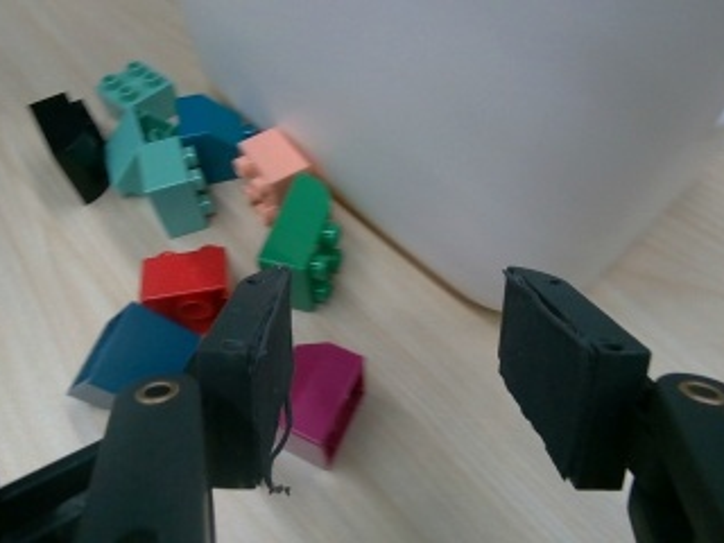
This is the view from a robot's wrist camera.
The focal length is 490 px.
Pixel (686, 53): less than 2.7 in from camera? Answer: no
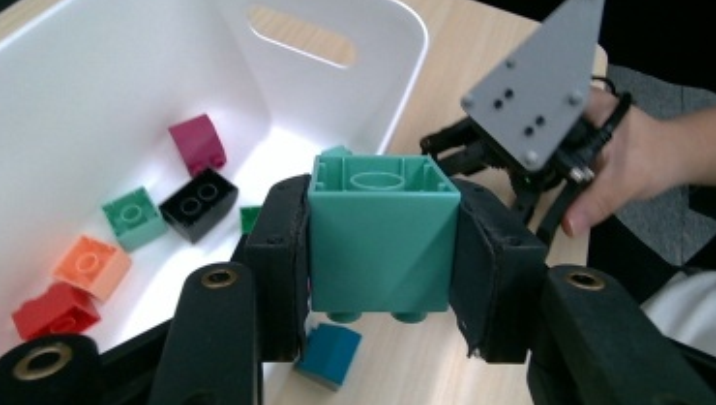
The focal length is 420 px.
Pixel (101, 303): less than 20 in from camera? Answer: yes
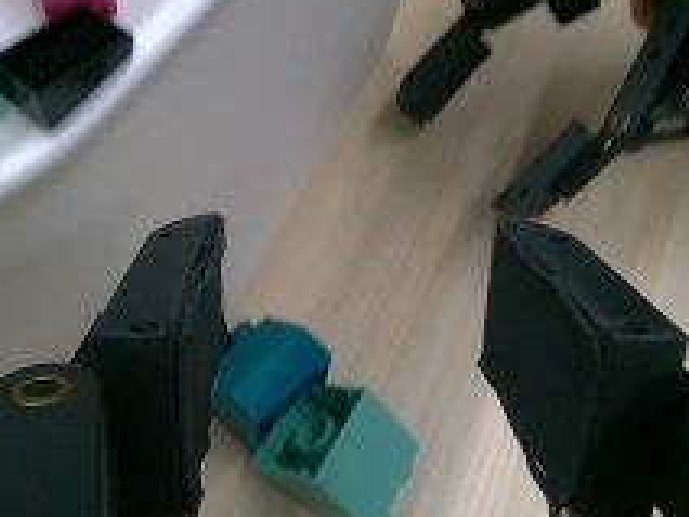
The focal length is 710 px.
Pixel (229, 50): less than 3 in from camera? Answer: no
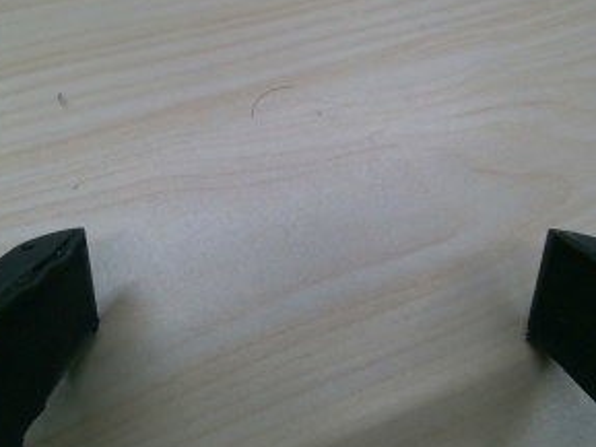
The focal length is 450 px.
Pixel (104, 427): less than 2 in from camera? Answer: no
